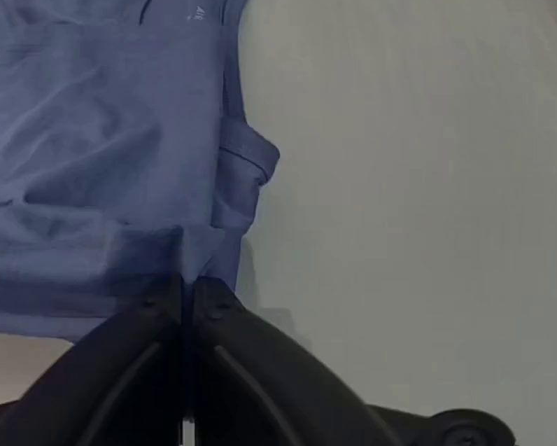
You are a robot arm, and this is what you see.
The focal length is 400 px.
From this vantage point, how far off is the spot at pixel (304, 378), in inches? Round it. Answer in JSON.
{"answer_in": 3}
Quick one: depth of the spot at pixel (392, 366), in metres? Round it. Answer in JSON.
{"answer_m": 0.20}
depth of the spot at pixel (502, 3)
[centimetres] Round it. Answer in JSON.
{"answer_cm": 37}
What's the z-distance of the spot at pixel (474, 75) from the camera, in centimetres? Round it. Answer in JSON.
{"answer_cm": 30}
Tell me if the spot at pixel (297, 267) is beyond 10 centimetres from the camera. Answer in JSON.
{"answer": true}
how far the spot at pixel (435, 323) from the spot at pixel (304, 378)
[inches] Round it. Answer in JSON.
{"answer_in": 6}
